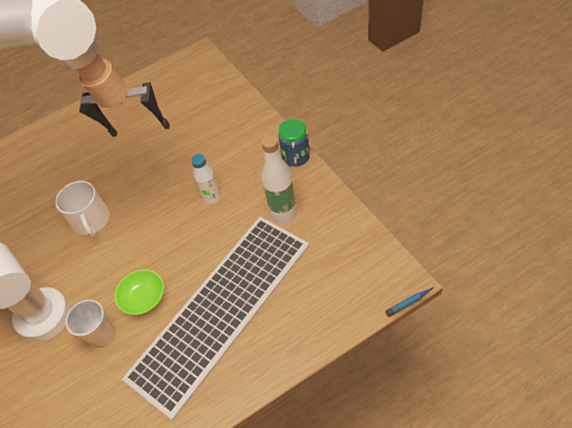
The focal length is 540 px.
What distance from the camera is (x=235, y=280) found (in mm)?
1094

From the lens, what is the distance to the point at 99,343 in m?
1.037

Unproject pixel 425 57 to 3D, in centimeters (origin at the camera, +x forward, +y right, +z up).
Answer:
(262.2, 66.2, 74.0)

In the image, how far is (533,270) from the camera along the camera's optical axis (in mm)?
1938

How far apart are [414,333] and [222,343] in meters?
1.013

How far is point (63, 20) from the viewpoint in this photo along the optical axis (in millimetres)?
721

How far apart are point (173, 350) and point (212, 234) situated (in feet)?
0.897

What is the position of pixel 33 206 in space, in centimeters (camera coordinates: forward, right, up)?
(128.7, -60.3, 1.8)

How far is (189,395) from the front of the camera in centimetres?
97.1

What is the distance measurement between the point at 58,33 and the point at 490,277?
1.656 metres

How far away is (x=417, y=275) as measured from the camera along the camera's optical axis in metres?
1.075

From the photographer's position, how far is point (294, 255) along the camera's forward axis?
1.115m

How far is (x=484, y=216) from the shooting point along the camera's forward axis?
2.087 m

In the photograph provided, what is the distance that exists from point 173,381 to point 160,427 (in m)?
0.082

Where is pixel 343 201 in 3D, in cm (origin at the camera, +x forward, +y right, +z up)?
(119.6, 12.5, 2.6)

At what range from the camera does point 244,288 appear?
108.3cm

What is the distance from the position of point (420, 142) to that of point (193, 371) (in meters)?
1.638

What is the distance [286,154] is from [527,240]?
47.06 inches
